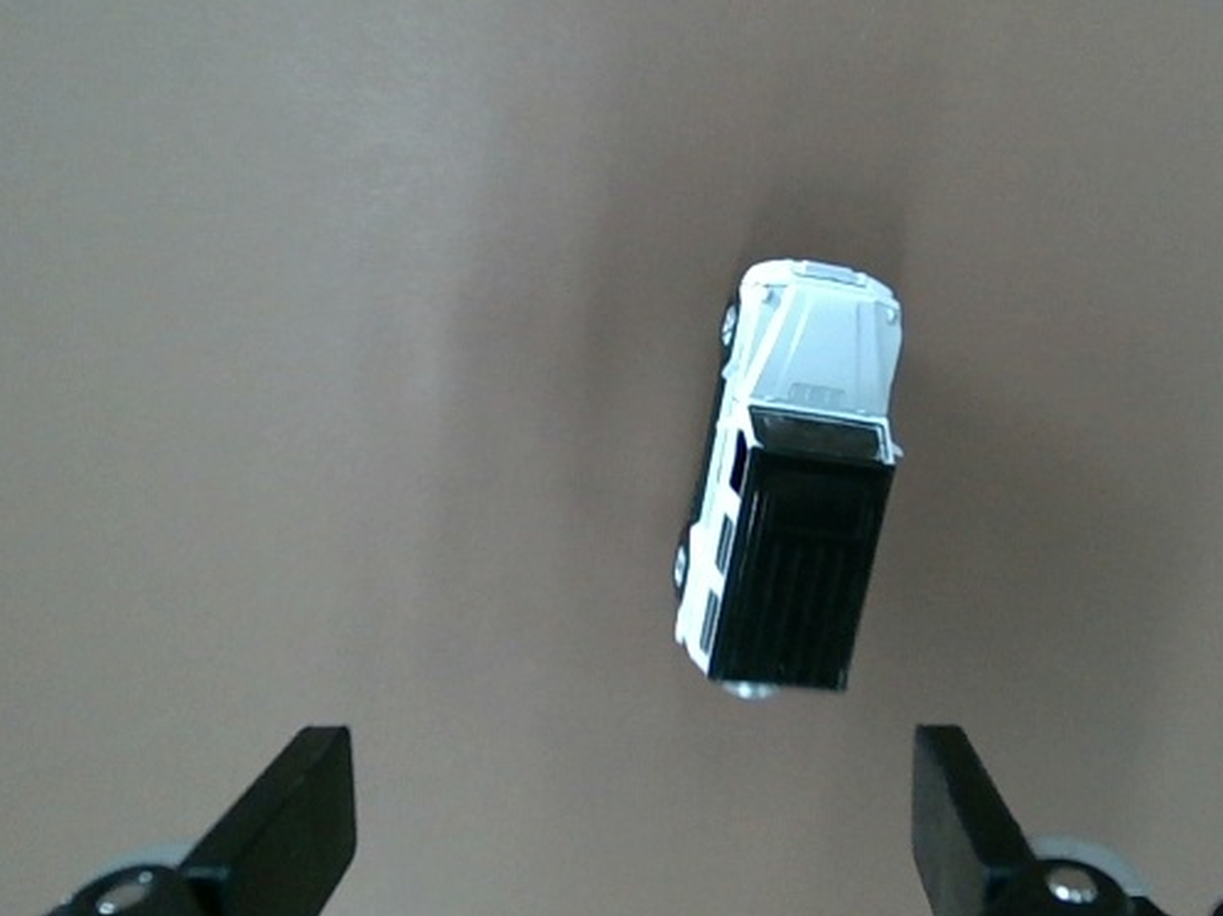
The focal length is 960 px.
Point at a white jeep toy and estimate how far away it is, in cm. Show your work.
Position in the image: (777, 543)
Opposite edges: (750, 695), (835, 266)
Size in pixels = √((835 − 750)² + (695 − 266)²) = 437 px
Physical size ≈ 13.0 cm
Distance = focal length × physical size / size in pixels = 960 × 13.0 / 437 = 28.6 cm
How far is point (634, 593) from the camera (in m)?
0.317
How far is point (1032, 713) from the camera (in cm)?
34.8
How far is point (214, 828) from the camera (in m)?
0.118
